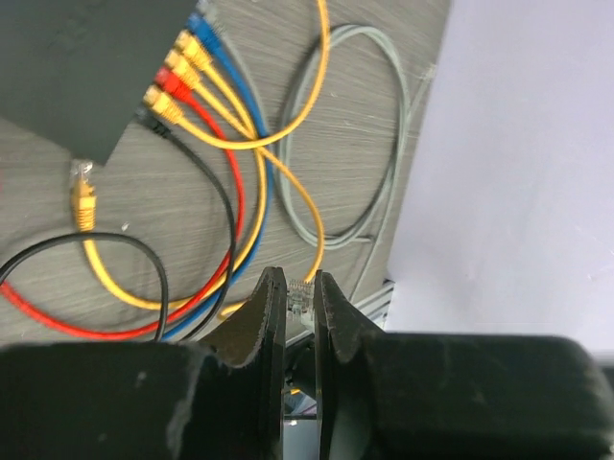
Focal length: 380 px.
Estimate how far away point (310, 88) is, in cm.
38.4
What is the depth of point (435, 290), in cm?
72.2
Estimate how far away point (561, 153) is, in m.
0.57
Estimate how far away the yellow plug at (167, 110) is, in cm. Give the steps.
True span ≈ 2.9 cm
Edges: (147, 90), (179, 121)
Span in the image = √((179 − 147)² + (121 − 90)²) = 45 px
Distance from the camera = focal length × true span / span in the image = 380 × 2.9 / 45 = 24.5 cm
